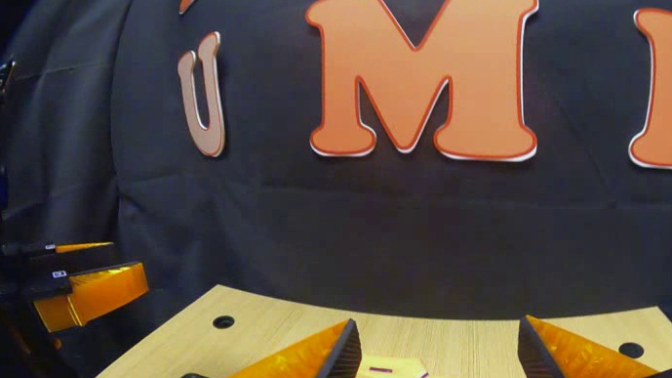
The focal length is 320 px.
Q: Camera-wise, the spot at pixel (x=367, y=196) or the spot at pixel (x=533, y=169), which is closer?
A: spot at pixel (x=533, y=169)
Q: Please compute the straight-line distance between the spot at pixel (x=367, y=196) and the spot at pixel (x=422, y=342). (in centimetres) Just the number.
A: 32.5
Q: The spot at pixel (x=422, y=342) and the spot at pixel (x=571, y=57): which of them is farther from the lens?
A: spot at pixel (x=422, y=342)
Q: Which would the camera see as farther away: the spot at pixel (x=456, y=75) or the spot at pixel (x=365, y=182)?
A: spot at pixel (x=365, y=182)
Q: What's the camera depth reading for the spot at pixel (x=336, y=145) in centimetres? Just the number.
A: 51.3
